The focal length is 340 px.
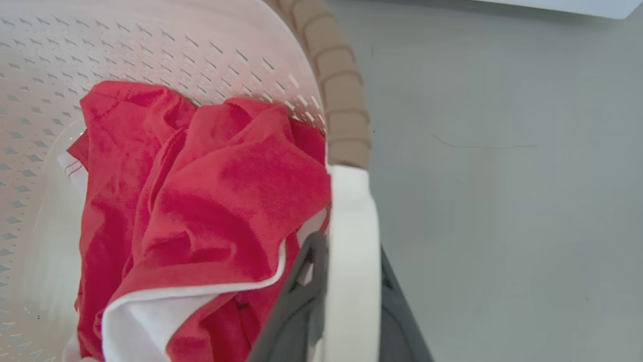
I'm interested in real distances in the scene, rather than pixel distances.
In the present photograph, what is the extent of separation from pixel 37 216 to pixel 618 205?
413mm

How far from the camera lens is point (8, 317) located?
23.4 centimetres

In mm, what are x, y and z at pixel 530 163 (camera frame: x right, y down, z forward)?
(156, -13, 249)

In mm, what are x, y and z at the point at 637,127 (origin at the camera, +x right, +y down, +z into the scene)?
(227, -39, 233)

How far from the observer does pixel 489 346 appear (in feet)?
0.768

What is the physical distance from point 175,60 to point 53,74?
91 mm

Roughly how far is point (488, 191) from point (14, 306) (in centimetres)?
34.8

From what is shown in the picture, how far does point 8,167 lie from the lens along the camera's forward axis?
0.763 feet

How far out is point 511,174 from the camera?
25.1 centimetres

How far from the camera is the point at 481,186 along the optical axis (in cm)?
24.9

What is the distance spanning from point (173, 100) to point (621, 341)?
32.6 cm

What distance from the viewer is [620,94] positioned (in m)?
0.234

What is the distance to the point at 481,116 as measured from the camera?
9.91 inches

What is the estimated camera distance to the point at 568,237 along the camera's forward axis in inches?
9.34

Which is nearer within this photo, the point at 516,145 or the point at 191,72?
the point at 191,72

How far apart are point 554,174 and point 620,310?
0.334 ft

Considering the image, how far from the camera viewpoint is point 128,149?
0.639ft

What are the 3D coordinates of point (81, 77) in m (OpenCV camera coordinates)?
(-0.147, -0.063, 0.210)

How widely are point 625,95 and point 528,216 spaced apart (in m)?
0.110
